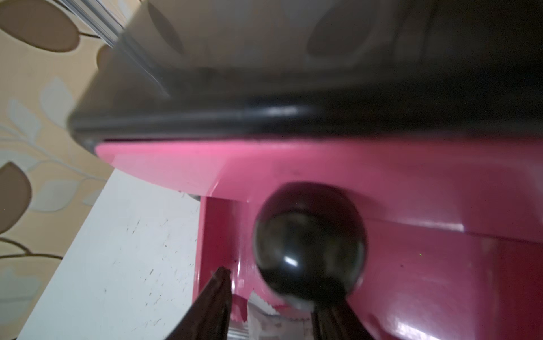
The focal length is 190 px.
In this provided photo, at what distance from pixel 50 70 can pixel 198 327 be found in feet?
1.540

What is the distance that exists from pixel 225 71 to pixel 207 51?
0.012 meters

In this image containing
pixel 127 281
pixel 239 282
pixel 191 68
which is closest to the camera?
pixel 191 68

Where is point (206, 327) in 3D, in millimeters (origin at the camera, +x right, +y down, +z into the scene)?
(-22, 52, 66)

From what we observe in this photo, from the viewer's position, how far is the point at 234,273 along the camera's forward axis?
15.3 centimetres

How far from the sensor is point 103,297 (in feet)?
0.867

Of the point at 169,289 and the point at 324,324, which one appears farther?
the point at 169,289

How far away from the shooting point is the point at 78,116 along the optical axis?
6.8 cm

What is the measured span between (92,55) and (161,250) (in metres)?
0.365

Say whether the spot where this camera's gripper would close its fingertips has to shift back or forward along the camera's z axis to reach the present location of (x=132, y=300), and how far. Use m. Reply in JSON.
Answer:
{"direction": "forward", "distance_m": 0.150}

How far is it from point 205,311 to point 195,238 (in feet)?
0.652

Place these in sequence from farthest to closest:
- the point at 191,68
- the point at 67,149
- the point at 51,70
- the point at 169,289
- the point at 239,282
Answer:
the point at 67,149 > the point at 51,70 > the point at 169,289 > the point at 239,282 > the point at 191,68

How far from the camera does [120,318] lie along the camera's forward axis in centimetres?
24.2

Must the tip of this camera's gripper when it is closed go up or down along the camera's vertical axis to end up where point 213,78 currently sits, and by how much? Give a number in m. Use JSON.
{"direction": "up", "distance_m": 0.073}

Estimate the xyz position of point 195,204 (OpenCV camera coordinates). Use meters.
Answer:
(-0.106, 0.047, 0.268)

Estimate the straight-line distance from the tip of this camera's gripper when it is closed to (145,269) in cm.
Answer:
24.7

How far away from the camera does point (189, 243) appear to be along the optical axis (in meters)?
0.247

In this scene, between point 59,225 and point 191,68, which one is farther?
point 59,225

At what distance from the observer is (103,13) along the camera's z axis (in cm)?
31.0

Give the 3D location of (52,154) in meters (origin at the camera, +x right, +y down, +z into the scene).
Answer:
(-0.387, -0.024, 0.336)

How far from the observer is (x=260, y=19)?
5.4cm

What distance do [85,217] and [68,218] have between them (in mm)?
28

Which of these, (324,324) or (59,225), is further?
(59,225)

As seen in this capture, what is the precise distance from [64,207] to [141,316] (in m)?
0.289

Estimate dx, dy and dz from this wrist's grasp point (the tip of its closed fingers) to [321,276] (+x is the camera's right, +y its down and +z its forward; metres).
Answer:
(0.012, -0.025, -0.048)

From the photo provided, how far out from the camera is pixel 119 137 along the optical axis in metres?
0.063

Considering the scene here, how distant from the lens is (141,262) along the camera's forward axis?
0.864 ft
